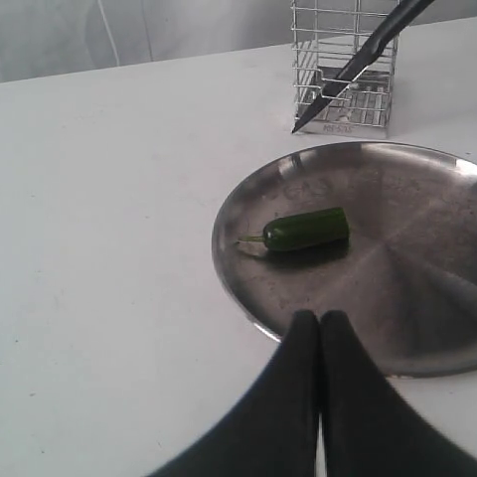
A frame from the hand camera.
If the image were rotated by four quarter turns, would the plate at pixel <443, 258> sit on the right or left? right
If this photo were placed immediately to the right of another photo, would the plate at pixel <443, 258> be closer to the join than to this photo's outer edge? no
